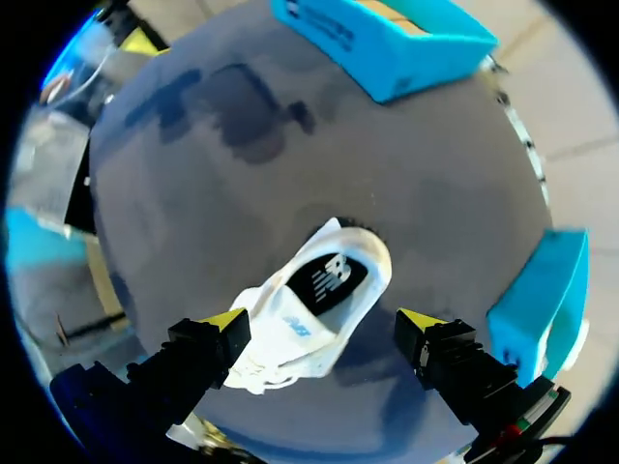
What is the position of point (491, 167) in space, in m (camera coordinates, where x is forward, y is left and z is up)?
(0.261, -0.309, 0.129)

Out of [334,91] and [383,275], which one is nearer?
[383,275]

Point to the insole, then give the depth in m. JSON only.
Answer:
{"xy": [328, 282], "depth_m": 0.222}

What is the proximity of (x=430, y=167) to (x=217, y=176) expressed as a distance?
1.031 ft

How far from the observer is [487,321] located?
0.267m

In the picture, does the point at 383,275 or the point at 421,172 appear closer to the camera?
the point at 383,275

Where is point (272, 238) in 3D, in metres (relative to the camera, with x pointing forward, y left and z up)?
(0.261, 0.066, -0.001)

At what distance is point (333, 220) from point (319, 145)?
0.351ft

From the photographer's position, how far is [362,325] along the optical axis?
265 mm

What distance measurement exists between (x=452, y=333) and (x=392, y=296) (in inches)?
8.30

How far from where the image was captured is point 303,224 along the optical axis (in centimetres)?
26.1

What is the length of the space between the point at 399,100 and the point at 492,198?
233 mm

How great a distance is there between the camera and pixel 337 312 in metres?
0.209

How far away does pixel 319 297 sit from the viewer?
0.730 feet

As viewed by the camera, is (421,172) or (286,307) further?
(421,172)

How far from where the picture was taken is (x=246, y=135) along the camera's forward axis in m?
0.257

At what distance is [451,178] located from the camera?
261 mm

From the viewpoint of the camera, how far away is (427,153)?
0.260 meters
